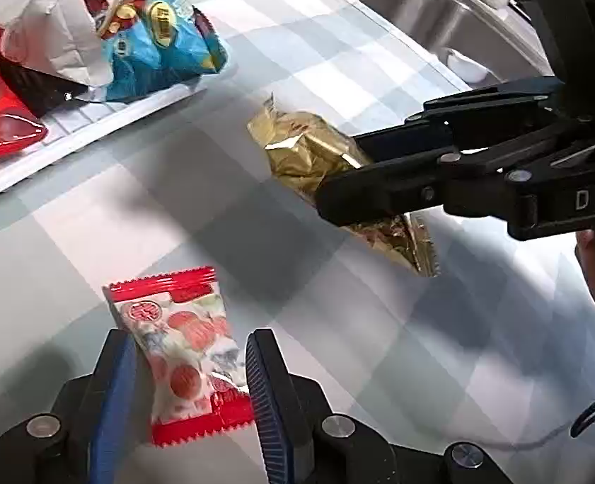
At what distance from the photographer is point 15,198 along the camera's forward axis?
0.676 ft

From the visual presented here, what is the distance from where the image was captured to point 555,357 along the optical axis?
28.7 cm

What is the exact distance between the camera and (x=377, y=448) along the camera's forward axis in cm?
7.5

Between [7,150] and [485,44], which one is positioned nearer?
[7,150]

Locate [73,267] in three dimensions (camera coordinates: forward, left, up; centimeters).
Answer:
(19.8, 11.1, -1.3)

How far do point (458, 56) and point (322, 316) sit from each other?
122.6 cm

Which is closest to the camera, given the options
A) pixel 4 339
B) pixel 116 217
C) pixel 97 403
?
pixel 97 403

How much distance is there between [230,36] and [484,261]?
0.29 metres

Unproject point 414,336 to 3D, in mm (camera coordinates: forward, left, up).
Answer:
(245, -70, -54)

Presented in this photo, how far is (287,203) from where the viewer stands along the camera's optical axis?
0.898 ft

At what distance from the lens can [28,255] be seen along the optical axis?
0.19 m

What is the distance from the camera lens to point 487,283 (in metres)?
0.30

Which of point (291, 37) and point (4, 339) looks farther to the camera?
point (291, 37)

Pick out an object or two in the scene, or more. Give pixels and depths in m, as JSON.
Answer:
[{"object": "light blue bag", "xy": [161, 48], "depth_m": 0.238}, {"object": "sink", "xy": [437, 13], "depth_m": 1.077}]

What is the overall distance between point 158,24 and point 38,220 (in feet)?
0.45

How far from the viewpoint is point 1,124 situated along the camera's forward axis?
0.18m

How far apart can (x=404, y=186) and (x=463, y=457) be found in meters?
0.11

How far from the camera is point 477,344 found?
260mm
